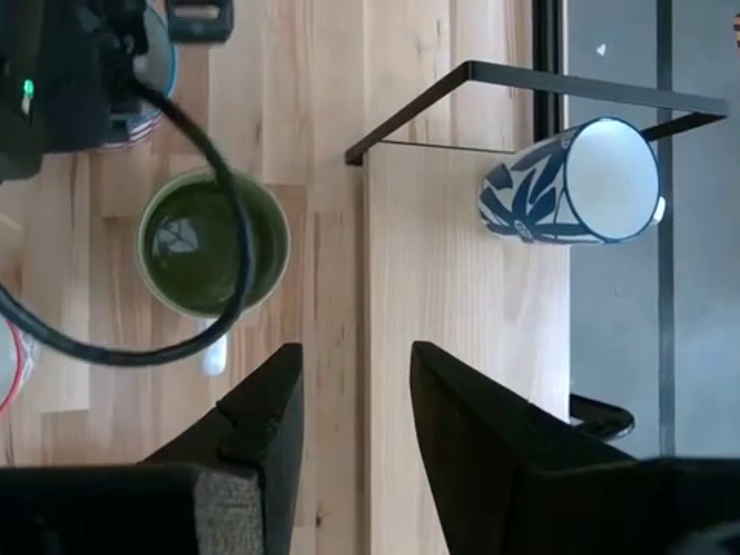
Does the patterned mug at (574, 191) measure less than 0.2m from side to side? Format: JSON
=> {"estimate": true}
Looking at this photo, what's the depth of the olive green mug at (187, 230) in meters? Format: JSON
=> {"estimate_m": 0.386}
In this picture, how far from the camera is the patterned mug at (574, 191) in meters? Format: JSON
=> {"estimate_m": 0.317}
